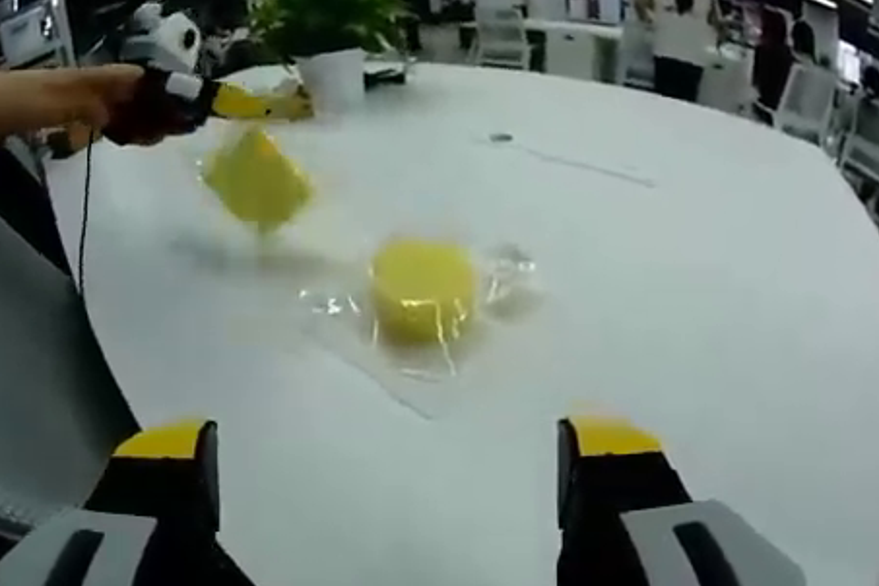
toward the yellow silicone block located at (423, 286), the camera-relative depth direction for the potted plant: closer
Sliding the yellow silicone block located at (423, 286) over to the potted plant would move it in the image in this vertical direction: up.
